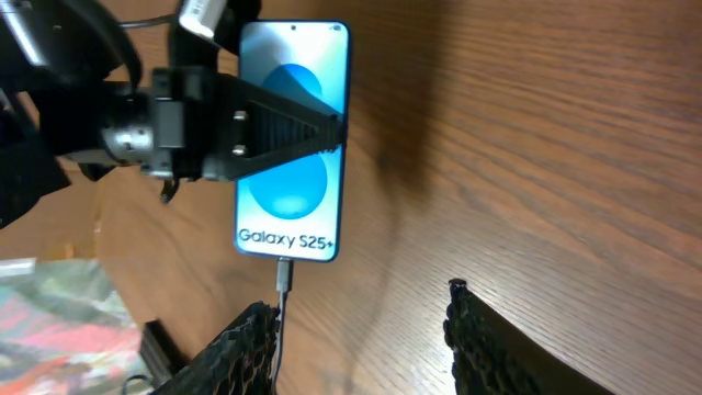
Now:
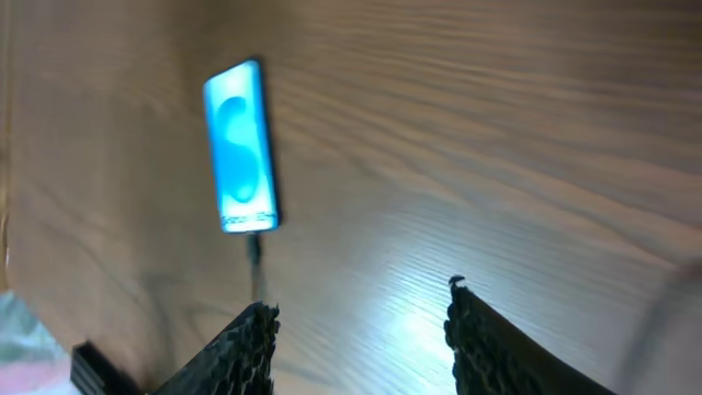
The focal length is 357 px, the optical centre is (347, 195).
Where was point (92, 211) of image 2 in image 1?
[180, 200]
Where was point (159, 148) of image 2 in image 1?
hidden
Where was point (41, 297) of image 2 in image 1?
[122, 271]
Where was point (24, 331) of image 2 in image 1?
[101, 297]
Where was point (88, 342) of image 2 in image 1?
[158, 321]
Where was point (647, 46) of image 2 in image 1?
out of view
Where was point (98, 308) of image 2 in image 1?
[171, 291]
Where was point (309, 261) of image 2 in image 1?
[395, 285]
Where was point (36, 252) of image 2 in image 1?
[124, 229]
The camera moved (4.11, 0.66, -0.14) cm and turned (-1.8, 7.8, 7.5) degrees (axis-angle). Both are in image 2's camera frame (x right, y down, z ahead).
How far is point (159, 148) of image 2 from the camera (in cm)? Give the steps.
Match in image 1: hidden, so can't triangulate
Depth by eye: about 41.8 cm
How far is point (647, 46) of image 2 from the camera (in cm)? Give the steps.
Match in image 1: out of view, so can't triangulate
Depth by eye: about 18.4 cm
